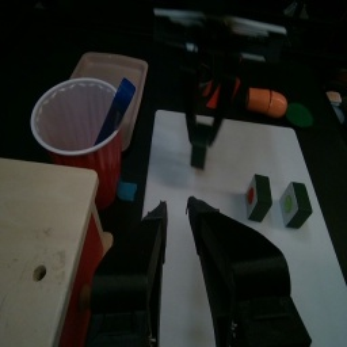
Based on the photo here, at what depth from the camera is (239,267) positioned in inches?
2.83

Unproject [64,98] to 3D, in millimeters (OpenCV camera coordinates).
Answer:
(-140, -72, 263)

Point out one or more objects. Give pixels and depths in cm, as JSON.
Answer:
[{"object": "board", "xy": [182, 260], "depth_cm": 27.4}]

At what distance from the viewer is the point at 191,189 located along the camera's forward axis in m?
0.33

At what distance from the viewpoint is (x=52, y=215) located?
6.93 inches

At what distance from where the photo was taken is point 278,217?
313 millimetres

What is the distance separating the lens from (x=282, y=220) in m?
0.31

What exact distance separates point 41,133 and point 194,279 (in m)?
0.22

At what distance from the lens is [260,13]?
663 mm

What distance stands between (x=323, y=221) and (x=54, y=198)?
35.9cm

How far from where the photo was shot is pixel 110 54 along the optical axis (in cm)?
49.3

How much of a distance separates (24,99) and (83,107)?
0.733 ft

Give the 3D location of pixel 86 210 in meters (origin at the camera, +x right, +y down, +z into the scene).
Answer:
(-0.077, 0.024, 0.181)

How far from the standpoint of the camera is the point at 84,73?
46.4cm

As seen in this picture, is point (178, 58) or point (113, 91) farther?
point (178, 58)

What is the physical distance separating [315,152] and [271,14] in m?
0.45

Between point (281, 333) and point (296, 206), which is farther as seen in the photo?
point (296, 206)

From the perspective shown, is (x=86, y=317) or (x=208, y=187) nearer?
(x=86, y=317)
